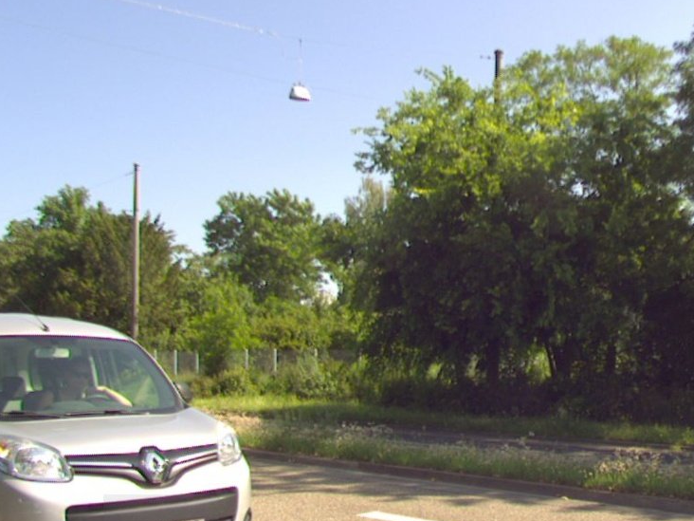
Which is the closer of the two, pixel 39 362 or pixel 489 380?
pixel 39 362

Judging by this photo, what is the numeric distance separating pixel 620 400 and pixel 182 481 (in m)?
18.6

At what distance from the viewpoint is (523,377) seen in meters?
25.3

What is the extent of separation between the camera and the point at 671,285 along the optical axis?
2057cm

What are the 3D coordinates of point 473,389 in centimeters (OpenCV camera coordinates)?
(356, 352, 2633)

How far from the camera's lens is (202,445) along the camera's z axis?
632cm

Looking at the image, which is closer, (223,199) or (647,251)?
(647,251)

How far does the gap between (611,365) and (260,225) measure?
1700 inches

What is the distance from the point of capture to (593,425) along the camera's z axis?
66.3 feet

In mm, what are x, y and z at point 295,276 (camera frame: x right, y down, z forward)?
(-3496, 1175, 67050)

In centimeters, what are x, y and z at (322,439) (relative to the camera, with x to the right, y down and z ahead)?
(-33, 243, 1320)

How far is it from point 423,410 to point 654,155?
10083 millimetres

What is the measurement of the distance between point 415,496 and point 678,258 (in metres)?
13.6

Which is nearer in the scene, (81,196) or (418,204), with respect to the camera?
(418,204)

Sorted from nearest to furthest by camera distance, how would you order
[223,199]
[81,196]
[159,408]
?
[159,408], [81,196], [223,199]

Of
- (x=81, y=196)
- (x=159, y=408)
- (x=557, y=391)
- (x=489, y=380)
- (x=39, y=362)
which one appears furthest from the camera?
(x=81, y=196)

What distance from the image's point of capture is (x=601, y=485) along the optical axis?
9288 mm

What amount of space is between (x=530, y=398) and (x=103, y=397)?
18218 mm

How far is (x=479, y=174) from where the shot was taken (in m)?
21.9

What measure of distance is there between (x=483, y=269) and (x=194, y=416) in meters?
16.1

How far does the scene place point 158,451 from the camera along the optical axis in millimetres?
5743

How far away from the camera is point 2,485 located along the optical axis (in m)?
5.34

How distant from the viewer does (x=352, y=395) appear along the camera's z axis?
112ft
